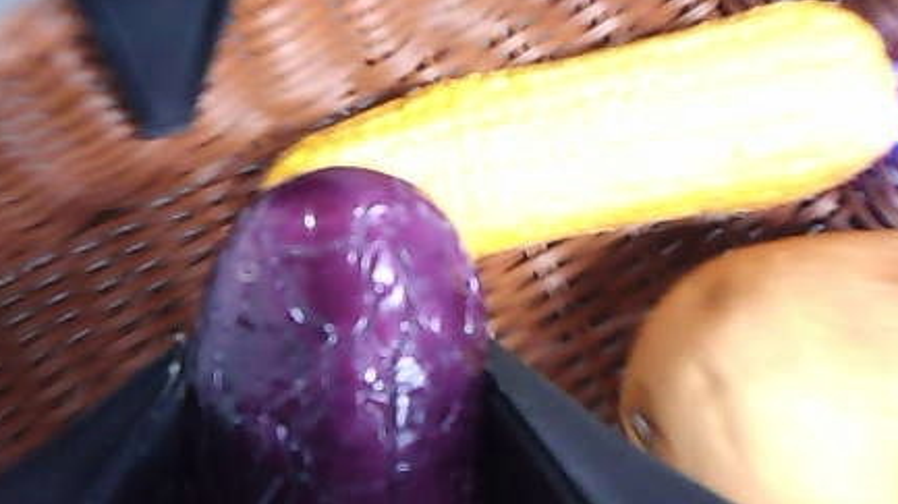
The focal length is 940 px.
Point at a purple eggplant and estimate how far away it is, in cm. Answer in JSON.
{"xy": [339, 351], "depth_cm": 9.6}
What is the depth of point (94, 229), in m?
0.249
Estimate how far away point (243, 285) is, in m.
0.103
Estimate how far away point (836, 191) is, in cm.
24.7
